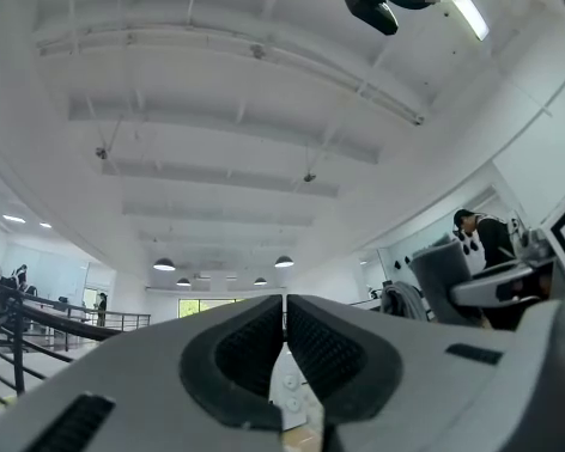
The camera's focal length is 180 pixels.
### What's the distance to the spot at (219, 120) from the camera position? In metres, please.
2.30 m

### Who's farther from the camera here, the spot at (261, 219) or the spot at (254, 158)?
the spot at (261, 219)

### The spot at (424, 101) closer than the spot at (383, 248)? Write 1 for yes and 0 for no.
1

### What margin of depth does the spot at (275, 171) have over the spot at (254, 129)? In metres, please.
1.06 m

